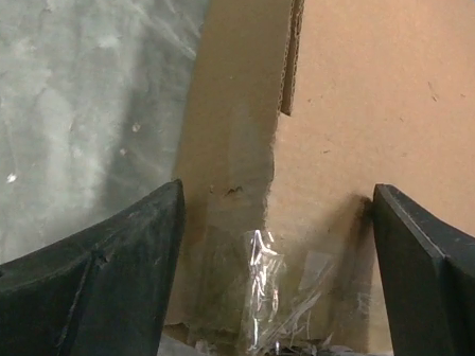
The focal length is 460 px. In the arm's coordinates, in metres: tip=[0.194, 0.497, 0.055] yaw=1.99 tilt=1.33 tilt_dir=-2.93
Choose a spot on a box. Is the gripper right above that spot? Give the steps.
Box: at (369, 85)
Spot straight below the gripper: (280, 196)
Offset right in the image ≈ 0.022 m
Offset up in the image ≈ 0.040 m
Image right, in the arm's axes = (cos(yaw), sin(yaw)) = (cos(1.99), sin(1.99)) = (-0.407, 0.913)
Image up, in the arm's axes = (-sin(yaw), cos(yaw)) = (-0.913, -0.407)
Move = offset right × image right + offset up × image up = 0.022 × (-0.407, 0.913) + 0.040 × (-0.913, -0.407) = (-0.045, 0.004) m
Target = tip + move = (0.194, 0.497) + (-0.045, 0.004) = (0.149, 0.501) m
Distance to move = √((-0.045)² + 0.004²) = 0.045 m
Lined up (within 0.02 m)? 0.045 ≥ 0.02, so no
